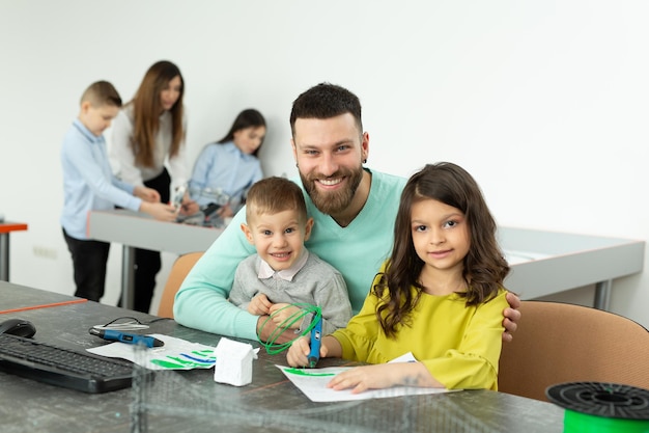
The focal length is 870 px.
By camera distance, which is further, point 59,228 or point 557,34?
point 59,228

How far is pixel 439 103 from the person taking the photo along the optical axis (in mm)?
4434

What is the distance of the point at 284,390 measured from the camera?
1.51 meters

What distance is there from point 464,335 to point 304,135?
0.65 m

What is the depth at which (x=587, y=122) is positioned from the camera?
3.96 meters

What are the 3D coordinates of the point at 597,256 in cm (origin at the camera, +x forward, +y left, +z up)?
(348, -109, -16)

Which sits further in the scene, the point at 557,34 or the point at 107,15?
the point at 107,15

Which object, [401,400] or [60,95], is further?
[60,95]

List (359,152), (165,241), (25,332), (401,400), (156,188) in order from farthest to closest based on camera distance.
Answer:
(156,188) > (165,241) > (359,152) > (25,332) > (401,400)

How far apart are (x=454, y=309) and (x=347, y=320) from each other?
12.4 inches

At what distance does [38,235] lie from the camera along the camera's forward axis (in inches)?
246

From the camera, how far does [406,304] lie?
1.88m

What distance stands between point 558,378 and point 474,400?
1.63 feet

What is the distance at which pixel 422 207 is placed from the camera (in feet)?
6.16

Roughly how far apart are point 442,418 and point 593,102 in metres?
2.90

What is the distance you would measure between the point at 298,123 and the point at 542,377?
82cm

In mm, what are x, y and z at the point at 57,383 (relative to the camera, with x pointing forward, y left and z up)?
(1482, 452, -283)

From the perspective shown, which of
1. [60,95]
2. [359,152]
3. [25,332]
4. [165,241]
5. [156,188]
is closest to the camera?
[25,332]

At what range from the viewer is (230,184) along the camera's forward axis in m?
5.06

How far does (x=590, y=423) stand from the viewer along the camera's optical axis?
3.64ft

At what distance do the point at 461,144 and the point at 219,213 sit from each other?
4.13 ft

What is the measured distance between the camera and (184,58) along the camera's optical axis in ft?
18.0

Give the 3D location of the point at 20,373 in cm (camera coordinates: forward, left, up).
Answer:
(154, 54, -28)
